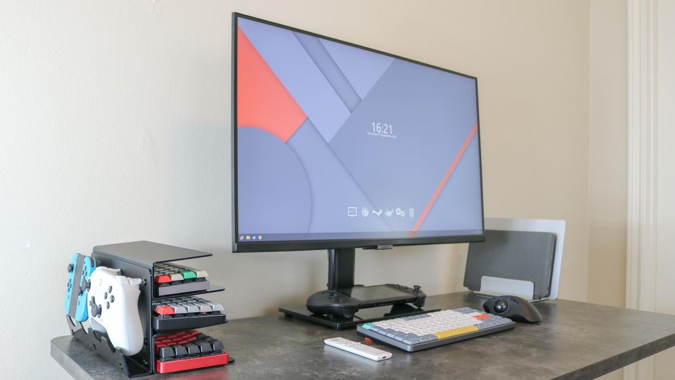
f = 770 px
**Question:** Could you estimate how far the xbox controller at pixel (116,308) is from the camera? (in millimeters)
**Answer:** 1208 mm

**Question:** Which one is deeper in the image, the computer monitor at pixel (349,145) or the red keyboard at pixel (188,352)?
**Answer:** the computer monitor

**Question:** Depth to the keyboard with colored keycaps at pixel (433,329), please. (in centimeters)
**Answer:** 145 cm

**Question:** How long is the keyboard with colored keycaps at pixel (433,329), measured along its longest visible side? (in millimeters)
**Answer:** 292 mm

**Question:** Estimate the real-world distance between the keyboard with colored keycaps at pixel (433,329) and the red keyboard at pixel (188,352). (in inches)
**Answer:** 18 in

